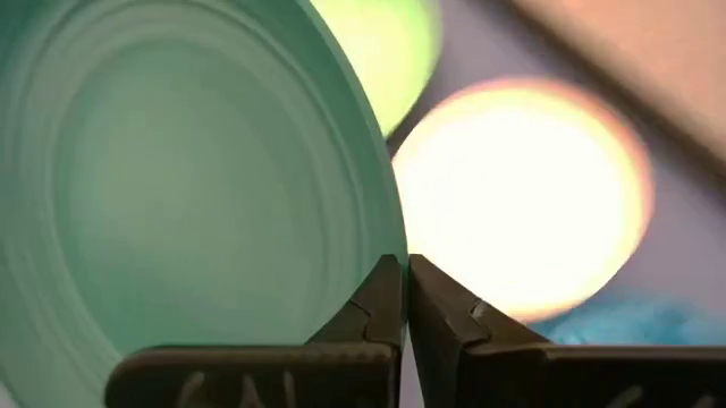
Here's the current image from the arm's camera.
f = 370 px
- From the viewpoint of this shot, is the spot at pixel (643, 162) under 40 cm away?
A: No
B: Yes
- B
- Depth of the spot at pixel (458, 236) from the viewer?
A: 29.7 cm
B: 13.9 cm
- A
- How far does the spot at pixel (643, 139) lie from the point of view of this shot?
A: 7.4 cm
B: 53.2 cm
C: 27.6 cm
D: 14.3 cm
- C
